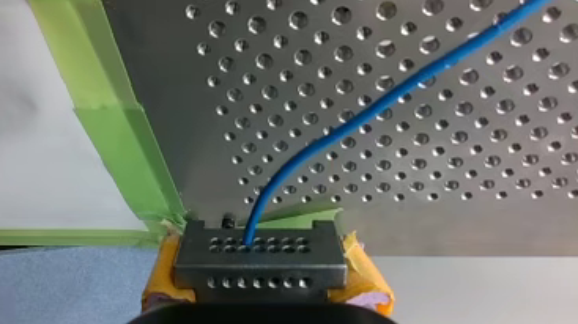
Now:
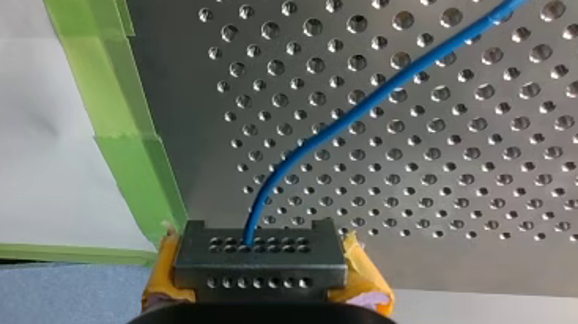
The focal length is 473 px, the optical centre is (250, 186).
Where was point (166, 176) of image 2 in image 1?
[151, 149]
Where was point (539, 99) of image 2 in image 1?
[532, 45]
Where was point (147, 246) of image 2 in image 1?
[138, 225]
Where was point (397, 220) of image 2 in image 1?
[390, 185]
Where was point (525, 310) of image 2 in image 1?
[524, 272]
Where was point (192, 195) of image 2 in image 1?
[180, 168]
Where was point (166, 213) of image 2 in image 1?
[154, 188]
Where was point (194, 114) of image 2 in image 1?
[175, 79]
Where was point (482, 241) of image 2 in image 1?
[478, 202]
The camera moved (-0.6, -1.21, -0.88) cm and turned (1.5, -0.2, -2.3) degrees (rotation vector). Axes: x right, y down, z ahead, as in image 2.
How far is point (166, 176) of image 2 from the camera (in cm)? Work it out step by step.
Match in image 1: (151, 149)
Lens distortion: small
With the camera's turn undone = (151, 149) rotated by (-1.5, 0.2, 2.3) degrees = (154, 158)
Disparity in y = 158 - 176 = -18 px
Pixels from centre = 158 - 186 = -28 px
Depth = (focal length · move down - pixels from centre · move ahead) / disparity = (473 · (-1.21) - (-28) · (-0.88)) / (-18) = (-572.33 - 24.64) / (-18) = -596.97 / (-18) = 33.2 cm
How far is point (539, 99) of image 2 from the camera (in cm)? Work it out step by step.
Match in image 1: (532, 45)
Lens distortion: small
With the camera's turn undone = (532, 45) rotated by (-1.5, 0.2, 2.3) degrees = (537, 69)
Disparity in y = 69 - 99 = -30 px
Pixels from centre = 69 - 186 = -117 px
Depth = (focal length · move down - pixels from centre · move ahead) / disparity = (473 · (-1.21) - (-117) · (-0.88)) / (-30) = (-572.33 - 102.96) / (-30) = -675.29 / (-30) = 22.5 cm
